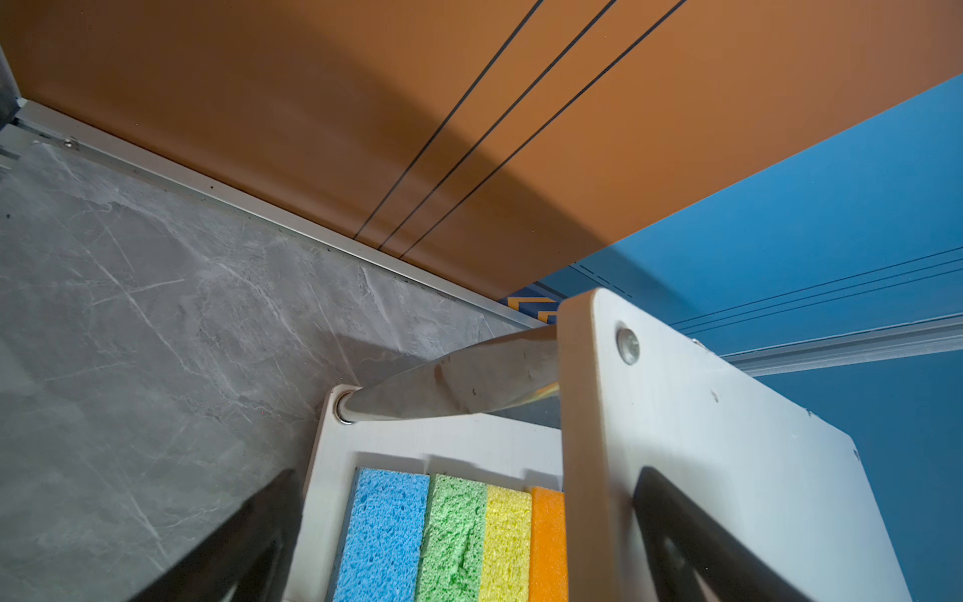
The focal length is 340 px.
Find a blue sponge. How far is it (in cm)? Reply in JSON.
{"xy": [386, 528], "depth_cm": 30.4}
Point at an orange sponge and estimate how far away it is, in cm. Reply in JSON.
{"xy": [549, 559], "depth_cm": 39.8}
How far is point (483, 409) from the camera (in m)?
0.179
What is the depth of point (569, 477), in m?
0.103
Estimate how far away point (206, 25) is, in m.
0.256
